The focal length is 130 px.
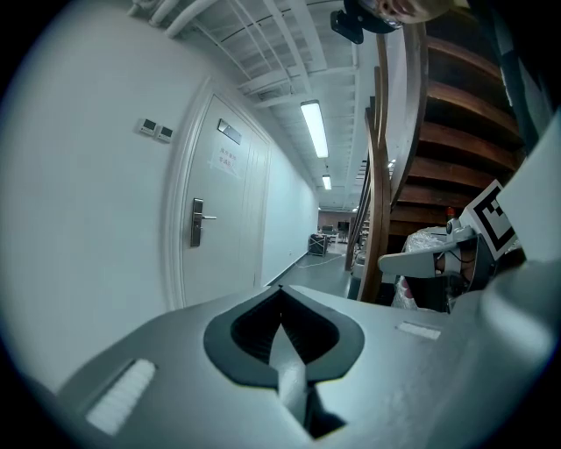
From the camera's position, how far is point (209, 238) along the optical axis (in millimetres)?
919

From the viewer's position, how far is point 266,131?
1461mm

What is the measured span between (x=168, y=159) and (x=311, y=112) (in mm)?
1361

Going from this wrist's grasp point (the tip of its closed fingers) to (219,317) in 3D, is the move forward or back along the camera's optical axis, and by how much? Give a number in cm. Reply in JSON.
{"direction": "back", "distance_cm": 5.1}

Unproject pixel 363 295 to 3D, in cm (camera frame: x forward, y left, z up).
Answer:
(99.3, -74.1, -66.2)

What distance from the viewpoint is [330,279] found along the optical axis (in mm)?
2292

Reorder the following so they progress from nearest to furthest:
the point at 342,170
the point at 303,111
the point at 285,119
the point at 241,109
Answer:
1. the point at 241,109
2. the point at 303,111
3. the point at 285,119
4. the point at 342,170

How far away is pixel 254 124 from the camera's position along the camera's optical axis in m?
1.207

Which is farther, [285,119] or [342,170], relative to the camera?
[342,170]

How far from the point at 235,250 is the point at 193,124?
1057 mm

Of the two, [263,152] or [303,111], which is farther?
[263,152]

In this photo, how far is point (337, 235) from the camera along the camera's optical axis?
420.3 centimetres

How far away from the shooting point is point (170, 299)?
62.3 centimetres

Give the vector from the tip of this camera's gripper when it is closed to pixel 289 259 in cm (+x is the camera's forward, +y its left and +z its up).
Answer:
(250.7, -17.0, -68.7)

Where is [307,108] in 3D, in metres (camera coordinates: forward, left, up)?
(1.083, -0.266, 1.154)

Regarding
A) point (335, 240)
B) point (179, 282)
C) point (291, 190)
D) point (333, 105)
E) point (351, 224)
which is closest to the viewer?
point (179, 282)

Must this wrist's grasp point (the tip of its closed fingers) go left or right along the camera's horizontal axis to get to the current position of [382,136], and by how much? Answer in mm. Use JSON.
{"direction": "right", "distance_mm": 889}

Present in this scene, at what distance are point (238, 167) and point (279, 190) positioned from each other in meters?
0.864

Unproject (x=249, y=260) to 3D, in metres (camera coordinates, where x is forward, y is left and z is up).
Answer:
(1.406, 0.346, -0.423)

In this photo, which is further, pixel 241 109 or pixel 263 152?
pixel 263 152

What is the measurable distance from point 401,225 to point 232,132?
1.693 m

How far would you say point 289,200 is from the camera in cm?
233.6

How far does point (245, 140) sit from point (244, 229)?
2.885 feet

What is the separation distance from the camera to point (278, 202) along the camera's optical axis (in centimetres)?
192.8

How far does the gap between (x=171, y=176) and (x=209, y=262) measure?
659 mm

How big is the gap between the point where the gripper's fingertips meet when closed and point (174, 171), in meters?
0.880

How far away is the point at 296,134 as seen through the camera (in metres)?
1.980
